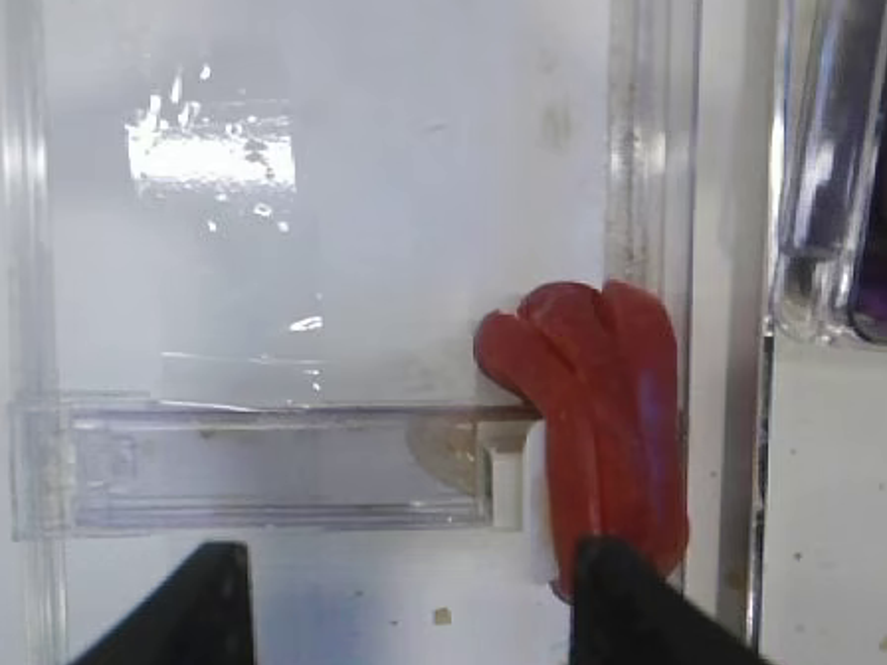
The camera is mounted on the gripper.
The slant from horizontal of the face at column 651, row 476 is 14°.
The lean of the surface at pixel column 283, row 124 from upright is 90°.
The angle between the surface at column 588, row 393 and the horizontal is 19°.
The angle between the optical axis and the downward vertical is 4°.
